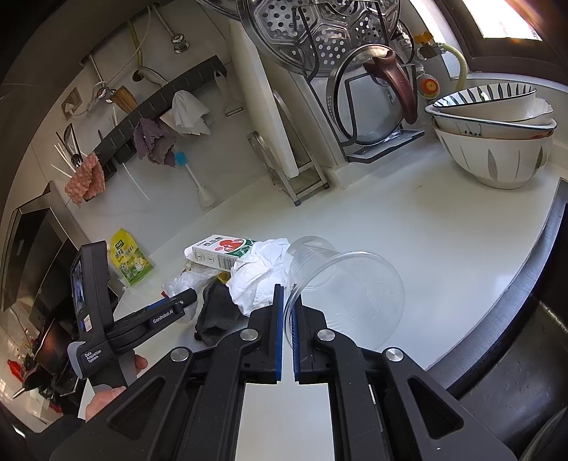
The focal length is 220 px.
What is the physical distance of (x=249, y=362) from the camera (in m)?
0.069

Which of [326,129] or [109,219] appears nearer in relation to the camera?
[326,129]

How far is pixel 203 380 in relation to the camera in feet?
0.208

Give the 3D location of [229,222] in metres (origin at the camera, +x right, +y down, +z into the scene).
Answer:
(-0.148, -0.052, 0.569)

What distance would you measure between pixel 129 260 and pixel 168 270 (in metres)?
0.219

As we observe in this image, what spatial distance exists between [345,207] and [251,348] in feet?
0.991

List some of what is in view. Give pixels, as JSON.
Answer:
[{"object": "clear cup", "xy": [341, 291]}]

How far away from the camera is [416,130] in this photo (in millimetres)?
328

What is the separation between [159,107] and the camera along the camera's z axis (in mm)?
419

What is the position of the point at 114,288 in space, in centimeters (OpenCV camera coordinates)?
(-60.6, 16.6, 58.5)

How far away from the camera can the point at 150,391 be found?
0.159ft

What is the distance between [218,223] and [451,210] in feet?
1.872

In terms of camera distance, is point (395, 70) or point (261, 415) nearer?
point (261, 415)

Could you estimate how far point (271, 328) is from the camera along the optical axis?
3.42 inches

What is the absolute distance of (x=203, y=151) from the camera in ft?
1.767

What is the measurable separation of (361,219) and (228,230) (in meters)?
0.338

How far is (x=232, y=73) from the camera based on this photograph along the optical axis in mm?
424

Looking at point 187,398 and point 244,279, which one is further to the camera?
point 244,279
